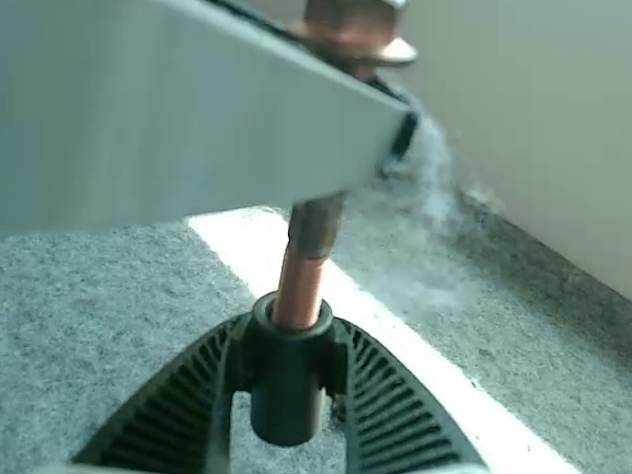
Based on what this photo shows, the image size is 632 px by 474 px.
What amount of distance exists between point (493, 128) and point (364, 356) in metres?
0.402

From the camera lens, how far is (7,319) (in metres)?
0.247

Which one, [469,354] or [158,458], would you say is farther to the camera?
[469,354]

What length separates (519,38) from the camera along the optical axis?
415 millimetres

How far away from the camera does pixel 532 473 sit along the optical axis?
0.263 metres

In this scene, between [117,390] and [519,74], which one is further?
[519,74]

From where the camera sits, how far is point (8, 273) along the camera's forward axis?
268 millimetres

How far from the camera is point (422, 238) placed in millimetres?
406

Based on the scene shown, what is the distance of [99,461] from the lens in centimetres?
7.4

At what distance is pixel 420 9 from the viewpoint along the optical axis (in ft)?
1.533

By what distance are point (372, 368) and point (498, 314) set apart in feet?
0.930

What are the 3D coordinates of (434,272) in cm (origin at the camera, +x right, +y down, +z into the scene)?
(9.0, 2.7, 37.4)

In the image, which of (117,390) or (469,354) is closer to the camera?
(117,390)

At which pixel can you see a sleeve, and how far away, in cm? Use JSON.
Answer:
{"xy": [286, 386], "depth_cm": 11.0}

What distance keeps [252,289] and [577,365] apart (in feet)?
0.747

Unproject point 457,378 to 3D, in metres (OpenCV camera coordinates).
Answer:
(0.085, 0.085, 0.299)

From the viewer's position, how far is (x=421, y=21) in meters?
0.470
